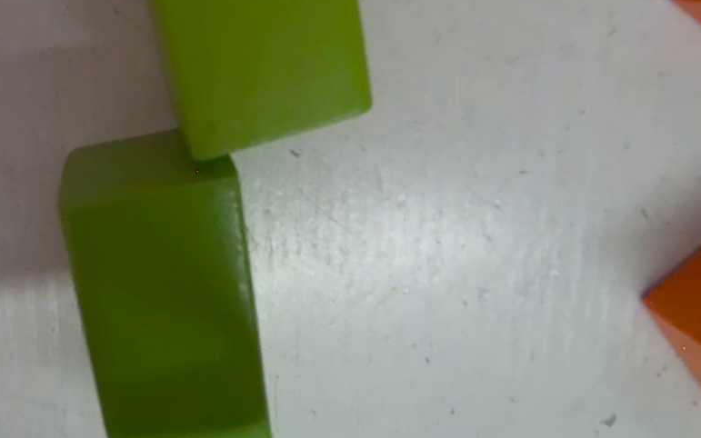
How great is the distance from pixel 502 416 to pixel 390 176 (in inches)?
2.74

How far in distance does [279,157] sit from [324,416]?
0.063 m

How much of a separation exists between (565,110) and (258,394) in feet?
0.281

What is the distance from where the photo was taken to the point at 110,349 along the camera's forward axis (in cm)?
9.8

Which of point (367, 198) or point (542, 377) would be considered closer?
point (367, 198)

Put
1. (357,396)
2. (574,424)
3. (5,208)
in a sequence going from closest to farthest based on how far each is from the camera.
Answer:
(5,208) < (357,396) < (574,424)

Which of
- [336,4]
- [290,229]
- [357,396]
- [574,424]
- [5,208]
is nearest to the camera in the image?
[336,4]

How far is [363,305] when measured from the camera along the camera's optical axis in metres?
0.147

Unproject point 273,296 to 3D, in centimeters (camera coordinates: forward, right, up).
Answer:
(13.9, -1.8, -1.6)

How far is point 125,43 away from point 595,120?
0.101 metres

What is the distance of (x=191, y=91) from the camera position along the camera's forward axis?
0.087 m

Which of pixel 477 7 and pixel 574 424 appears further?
pixel 574 424

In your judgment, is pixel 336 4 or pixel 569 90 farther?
pixel 569 90

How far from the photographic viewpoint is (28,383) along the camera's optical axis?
0.414 feet

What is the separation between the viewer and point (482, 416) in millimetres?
171

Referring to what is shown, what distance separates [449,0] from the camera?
127 mm

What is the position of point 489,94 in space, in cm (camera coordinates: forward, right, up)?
(13.8, 2.7, 2.5)

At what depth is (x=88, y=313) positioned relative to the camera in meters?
0.095

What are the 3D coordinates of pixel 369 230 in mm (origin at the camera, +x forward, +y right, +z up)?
(141, 3, -2)

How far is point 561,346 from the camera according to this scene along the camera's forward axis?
0.560 feet

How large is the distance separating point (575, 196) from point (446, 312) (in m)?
0.037

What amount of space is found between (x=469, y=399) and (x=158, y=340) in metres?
0.091

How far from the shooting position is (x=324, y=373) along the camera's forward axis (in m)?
0.151
